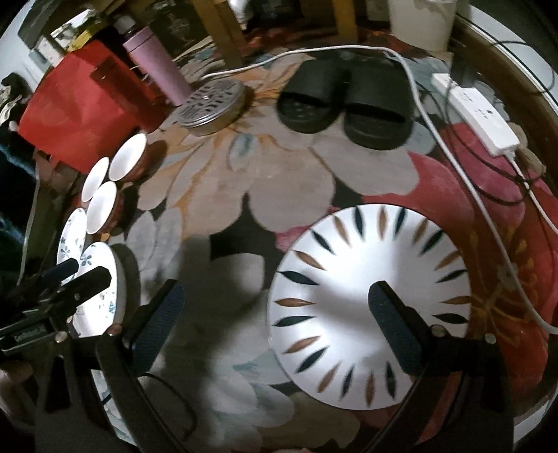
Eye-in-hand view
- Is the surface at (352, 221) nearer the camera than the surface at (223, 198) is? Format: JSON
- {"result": true}
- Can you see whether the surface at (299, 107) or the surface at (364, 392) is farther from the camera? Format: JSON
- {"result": "surface at (299, 107)"}
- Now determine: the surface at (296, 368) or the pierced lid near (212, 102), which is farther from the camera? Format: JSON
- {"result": "pierced lid near (212, 102)"}
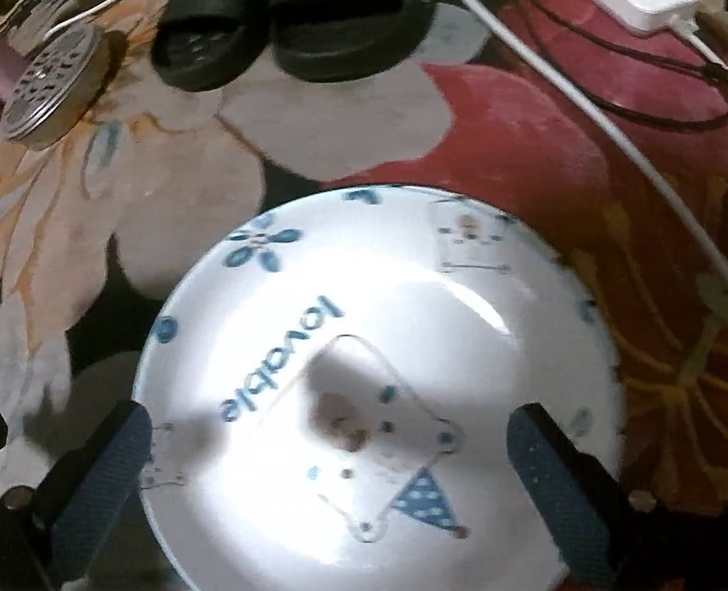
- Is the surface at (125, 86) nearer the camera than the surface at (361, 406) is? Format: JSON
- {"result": false}
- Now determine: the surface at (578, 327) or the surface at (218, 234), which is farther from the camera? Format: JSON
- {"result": "surface at (218, 234)"}
